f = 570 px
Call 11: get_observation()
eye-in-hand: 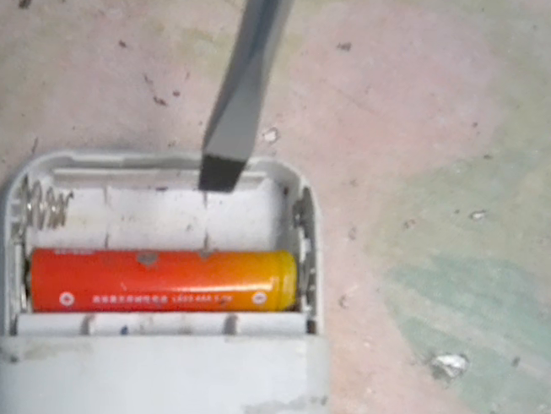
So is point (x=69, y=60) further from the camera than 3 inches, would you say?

Yes

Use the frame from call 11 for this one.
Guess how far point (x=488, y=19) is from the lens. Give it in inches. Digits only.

5.0

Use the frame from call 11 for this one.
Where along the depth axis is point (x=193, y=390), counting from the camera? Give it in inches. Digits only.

3.2

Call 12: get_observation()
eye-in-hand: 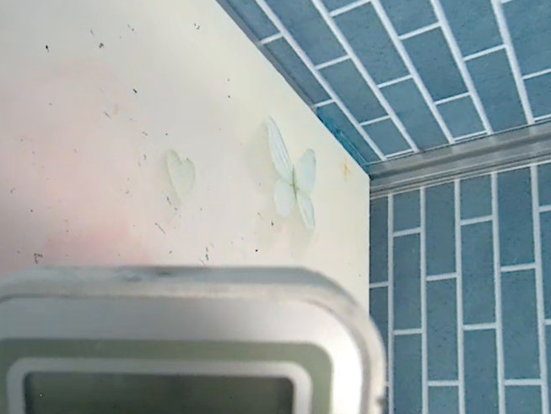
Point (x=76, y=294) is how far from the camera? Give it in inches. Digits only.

2.6

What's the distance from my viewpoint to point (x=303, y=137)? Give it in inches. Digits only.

24.2

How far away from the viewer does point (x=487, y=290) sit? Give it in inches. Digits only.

29.2

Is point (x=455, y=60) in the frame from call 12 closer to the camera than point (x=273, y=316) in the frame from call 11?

No

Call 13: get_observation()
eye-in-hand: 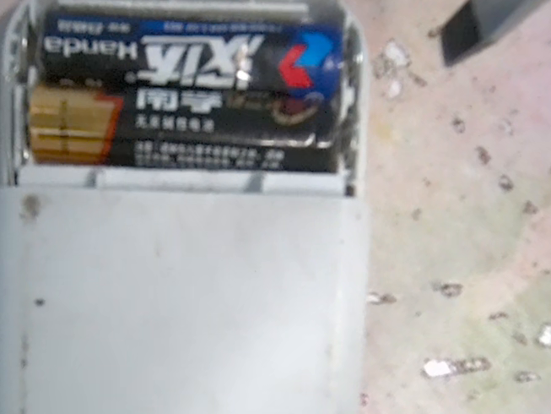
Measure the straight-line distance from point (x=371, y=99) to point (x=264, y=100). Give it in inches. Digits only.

1.0

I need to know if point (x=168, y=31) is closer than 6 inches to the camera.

Yes

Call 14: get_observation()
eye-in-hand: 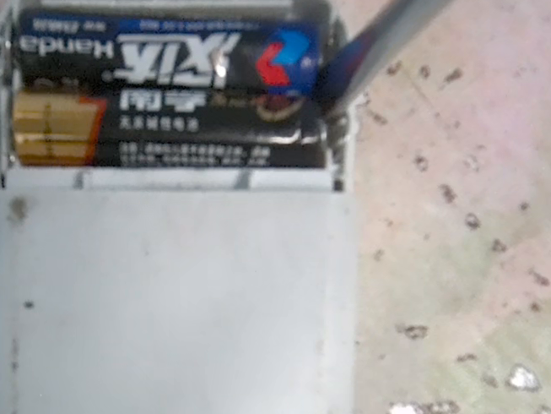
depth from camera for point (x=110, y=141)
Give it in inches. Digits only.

3.2

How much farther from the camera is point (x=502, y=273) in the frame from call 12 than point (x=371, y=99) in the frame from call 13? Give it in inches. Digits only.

25.1

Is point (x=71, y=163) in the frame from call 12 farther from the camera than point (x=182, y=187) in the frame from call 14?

Yes

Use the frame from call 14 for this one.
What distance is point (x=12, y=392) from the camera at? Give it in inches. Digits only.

2.8

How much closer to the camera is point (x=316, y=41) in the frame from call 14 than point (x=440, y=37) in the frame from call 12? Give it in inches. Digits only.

20.6

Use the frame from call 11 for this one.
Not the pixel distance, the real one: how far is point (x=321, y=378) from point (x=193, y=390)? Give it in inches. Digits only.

0.8

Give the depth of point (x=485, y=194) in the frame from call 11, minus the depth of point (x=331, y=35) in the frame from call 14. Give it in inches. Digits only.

1.0

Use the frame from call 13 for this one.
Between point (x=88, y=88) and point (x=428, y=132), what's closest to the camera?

point (x=88, y=88)

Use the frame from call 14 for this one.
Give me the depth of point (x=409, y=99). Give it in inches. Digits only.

4.0

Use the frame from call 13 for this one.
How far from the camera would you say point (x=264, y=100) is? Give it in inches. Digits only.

3.4

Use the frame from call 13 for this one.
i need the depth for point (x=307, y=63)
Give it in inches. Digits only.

3.5

